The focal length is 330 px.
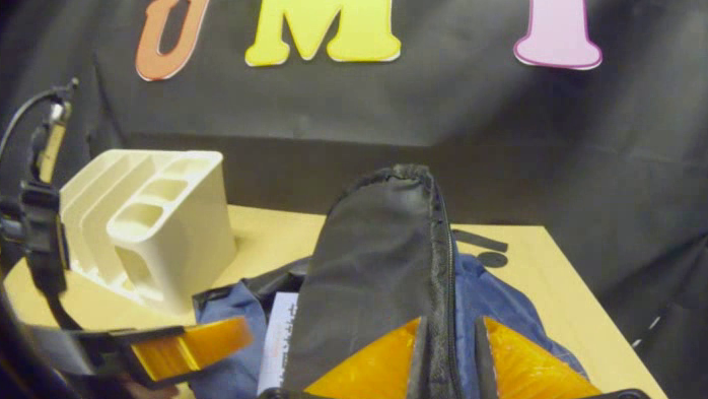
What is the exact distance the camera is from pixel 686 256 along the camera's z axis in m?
0.436

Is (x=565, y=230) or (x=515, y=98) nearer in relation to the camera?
(x=515, y=98)

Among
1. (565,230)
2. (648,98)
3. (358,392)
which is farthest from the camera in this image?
(565,230)

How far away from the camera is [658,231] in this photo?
47.2 cm

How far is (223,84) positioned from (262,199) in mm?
313

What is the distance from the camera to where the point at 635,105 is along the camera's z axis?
1.407 ft

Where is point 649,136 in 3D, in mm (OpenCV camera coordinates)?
(540, -142, 433)

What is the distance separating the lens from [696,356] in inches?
14.26

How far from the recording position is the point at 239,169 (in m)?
0.739

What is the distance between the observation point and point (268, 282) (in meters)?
0.409

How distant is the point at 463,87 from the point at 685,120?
1.474 feet

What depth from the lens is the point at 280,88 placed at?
65.1cm

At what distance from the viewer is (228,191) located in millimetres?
777

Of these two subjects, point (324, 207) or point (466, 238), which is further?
point (324, 207)

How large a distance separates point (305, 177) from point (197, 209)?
295 mm

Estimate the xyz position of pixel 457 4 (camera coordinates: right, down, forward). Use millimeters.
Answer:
(161, -406, 493)

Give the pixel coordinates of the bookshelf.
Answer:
[146,231]

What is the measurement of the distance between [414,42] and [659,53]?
0.476 metres

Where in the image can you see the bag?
(516, 303)
